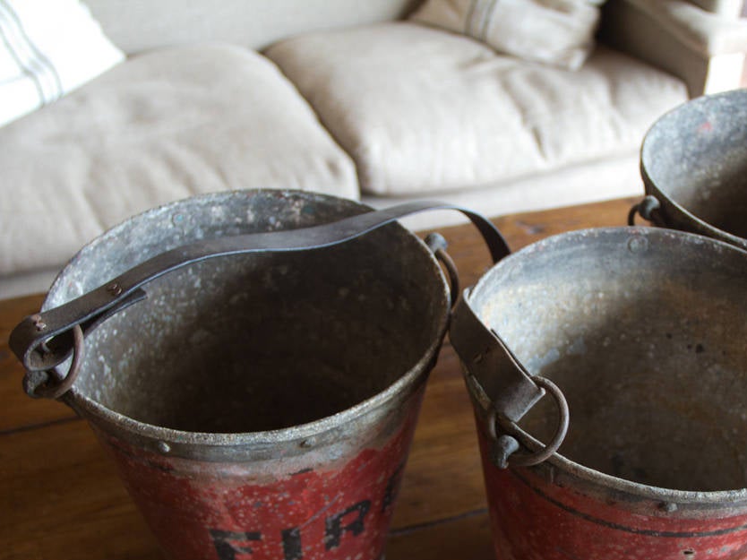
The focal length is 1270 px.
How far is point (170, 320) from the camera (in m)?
1.071
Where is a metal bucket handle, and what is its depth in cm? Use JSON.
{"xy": [125, 287], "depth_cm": 83.2}
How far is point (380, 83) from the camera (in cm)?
188.7
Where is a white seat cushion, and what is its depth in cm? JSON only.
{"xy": [465, 105], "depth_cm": 188.9}
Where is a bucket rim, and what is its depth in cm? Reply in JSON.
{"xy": [682, 495], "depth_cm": 79.6}
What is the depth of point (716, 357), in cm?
105.2
